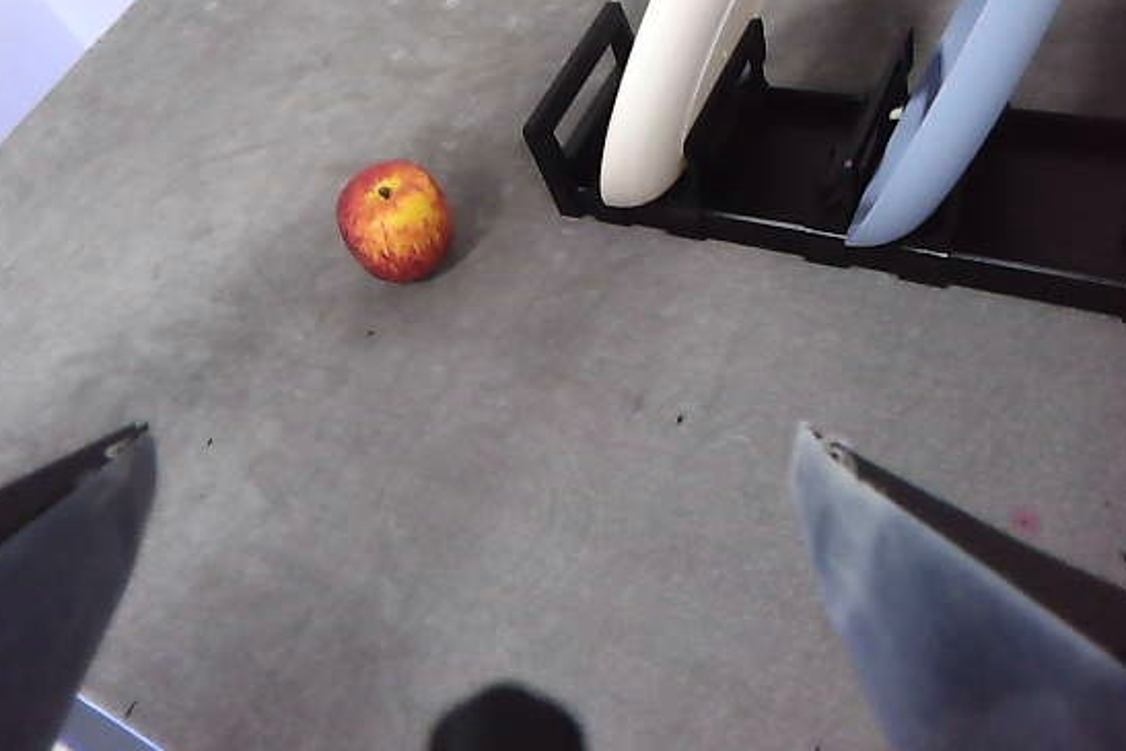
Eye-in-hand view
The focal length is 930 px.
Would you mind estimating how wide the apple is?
79 mm
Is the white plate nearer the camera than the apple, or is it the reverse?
the white plate
